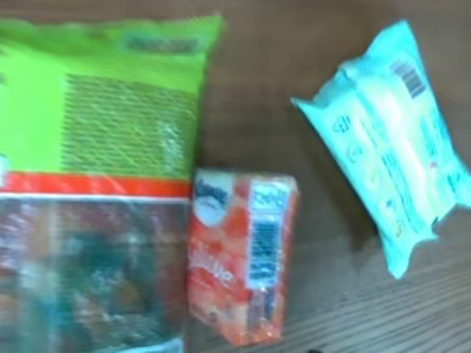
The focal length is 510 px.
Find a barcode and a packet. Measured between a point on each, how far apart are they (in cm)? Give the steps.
Barcode: at (264, 236), depth ≈ 21.4 cm
Packet: at (372, 113), depth ≈ 27.2 cm
Gap in the image plane ≈ 8.3 cm
Depth gap = 27.2 − 21.4 = 5.8 cm
Total distance = √(gap in the image plane² + depth gap²) = √(8.3² + 5.8²) = 10.1 cm
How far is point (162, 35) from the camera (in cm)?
20.8
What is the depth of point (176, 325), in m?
0.23
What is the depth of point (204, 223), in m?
0.23
